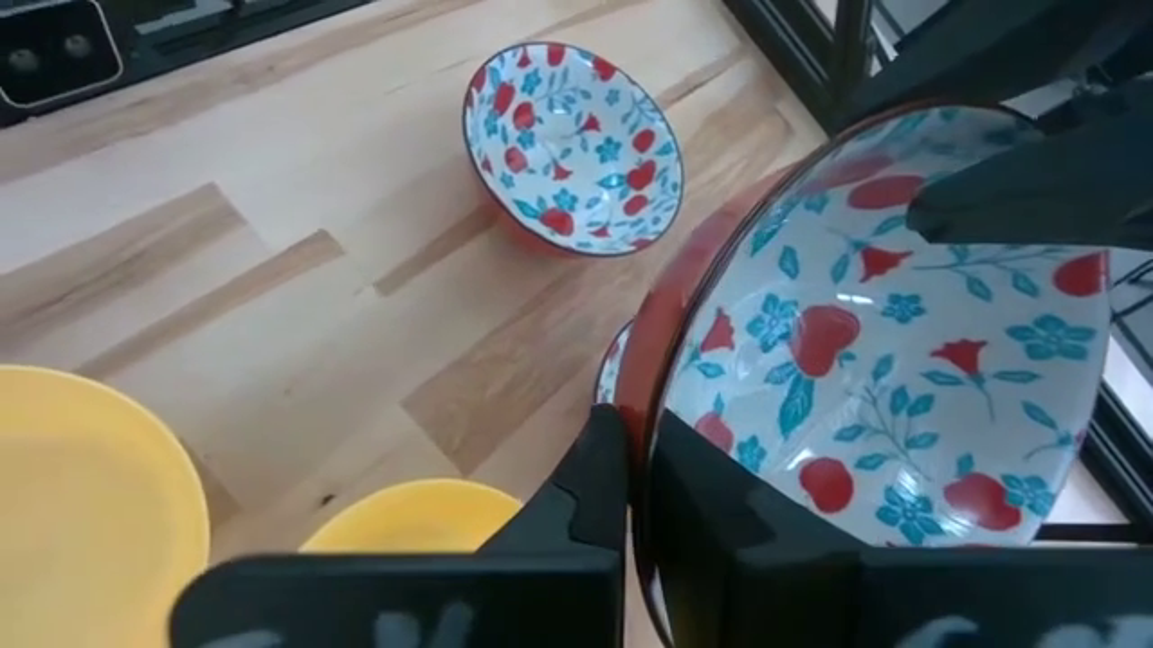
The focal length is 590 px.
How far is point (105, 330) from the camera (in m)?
0.227
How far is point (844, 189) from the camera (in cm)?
12.9
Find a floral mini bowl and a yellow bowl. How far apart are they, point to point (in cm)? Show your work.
Floral mini bowl: pixel (573, 153), depth ≈ 33.8 cm
Yellow bowl: pixel (101, 503), depth ≈ 20.6 cm
Offset in the image plane ≈ 23.4 cm
Depth offset = 33.8 − 20.6 = 13.2 cm
Straight-line distance = √(offset in the image plane² + depth offset²) = √(23.4² + 13.2²) = 26.9 cm
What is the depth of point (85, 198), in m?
0.238
